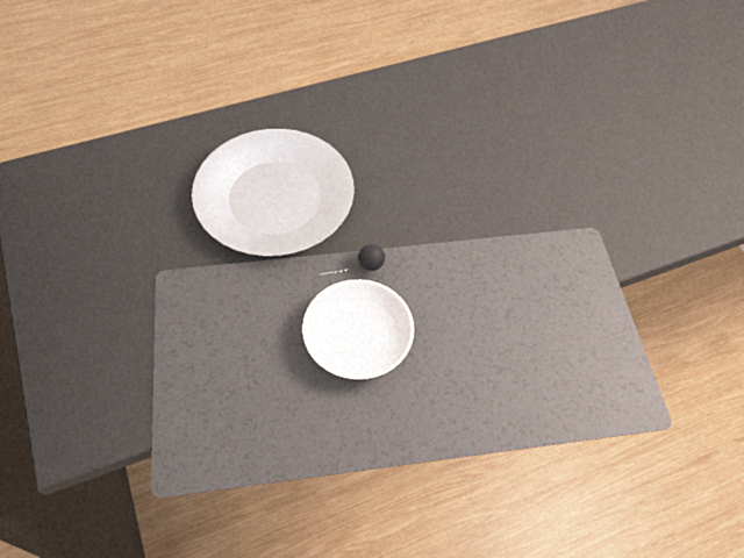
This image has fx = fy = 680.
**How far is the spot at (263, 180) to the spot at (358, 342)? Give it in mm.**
320 mm.

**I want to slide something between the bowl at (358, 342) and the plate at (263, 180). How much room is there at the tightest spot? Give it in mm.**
77 mm.

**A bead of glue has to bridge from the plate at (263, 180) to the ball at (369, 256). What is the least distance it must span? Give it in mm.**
50 mm.

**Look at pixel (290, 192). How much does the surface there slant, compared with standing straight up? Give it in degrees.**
90°.

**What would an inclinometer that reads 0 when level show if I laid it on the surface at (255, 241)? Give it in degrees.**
23°.

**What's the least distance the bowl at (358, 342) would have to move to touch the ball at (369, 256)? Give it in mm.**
30 mm.

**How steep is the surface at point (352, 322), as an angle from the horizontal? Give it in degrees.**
0°.

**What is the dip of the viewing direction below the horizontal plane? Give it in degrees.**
59°.

